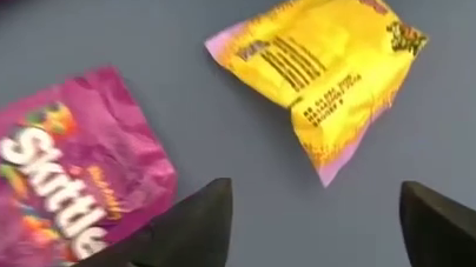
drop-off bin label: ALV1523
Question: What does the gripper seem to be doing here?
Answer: It looks like it's moving in to pick up one of the packets.

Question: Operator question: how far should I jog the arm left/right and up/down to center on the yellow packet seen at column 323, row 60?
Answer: right by 0.004 meters, up by 0.029 meters

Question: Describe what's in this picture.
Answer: A purple Skittles packet and a yellow packet lie on a plain grey surface, with dark gripper fingers showing at the bottom edge.

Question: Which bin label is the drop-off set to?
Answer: The drop-off bin label is ALV1523.

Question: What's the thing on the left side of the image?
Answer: Purple Skittles packet

